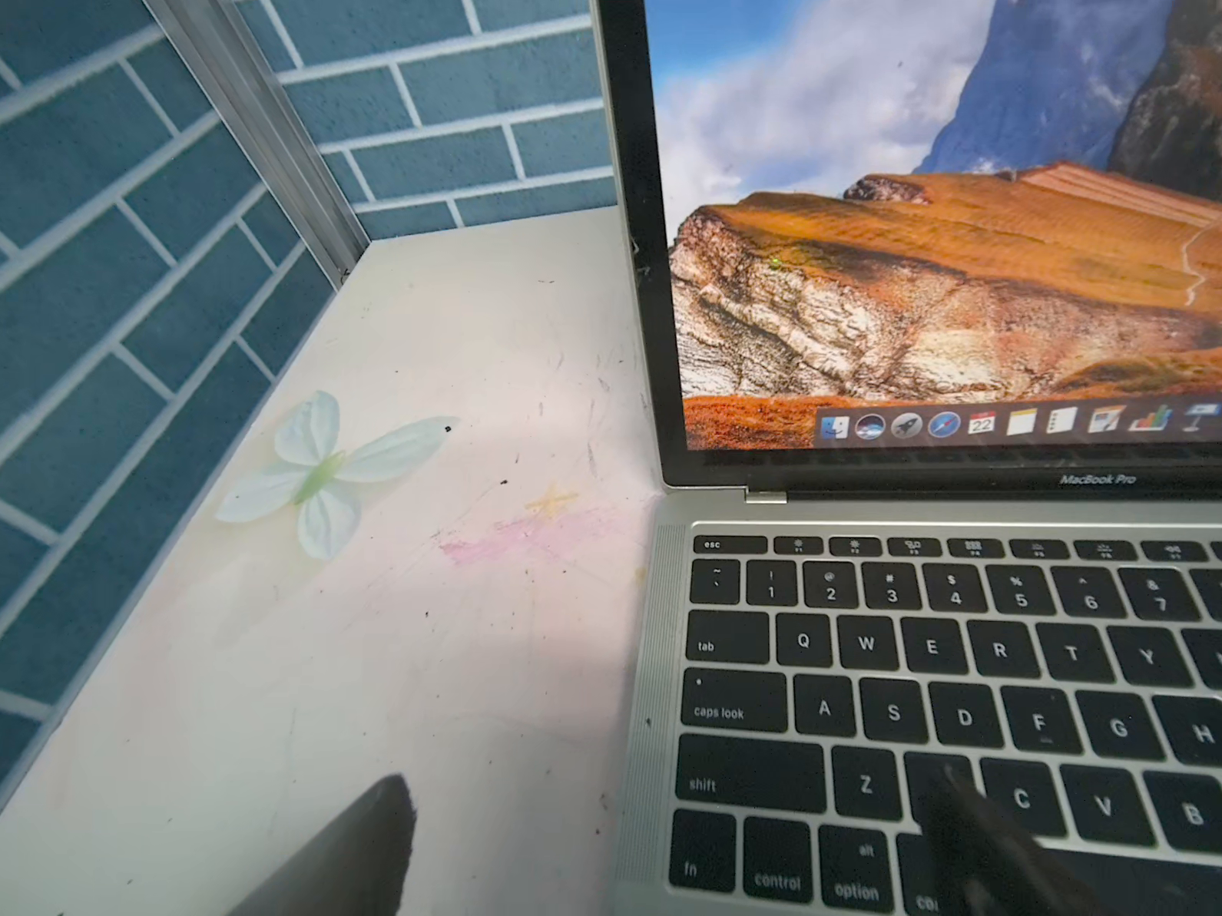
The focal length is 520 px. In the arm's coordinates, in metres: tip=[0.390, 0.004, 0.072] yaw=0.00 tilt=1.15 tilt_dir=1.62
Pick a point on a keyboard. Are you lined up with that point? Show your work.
Keyboard: pixel (1061, 689)
Where the gripper would land if it went straight down: (690, 827)
Gap right in the image ≈ 0.105 m
Gap up in the image ≈ 0.028 m
Image right, in the arm's axes = (cos(yaw), sin(yaw)) = (cos(0.00), sin(0.00)) = (1.000, 0.000)
Image up, in the arm's axes = (-sin(yaw), cos(yaw)) = (0.000, 1.000)
Move = gap right · image right + gap up · image up = 0.105 · (1.000, 0.000) + 0.028 · (0.000, 1.000) = (0.105, 0.028) m
New position = tip + move = (0.390, 0.004) + (0.105, 0.028) = (0.495, 0.032) m
Length of the move = √(0.105² + 0.028²) = 0.109 m
Lined up (within 0.02 m)? 0.109 ≥ 0.02, so no
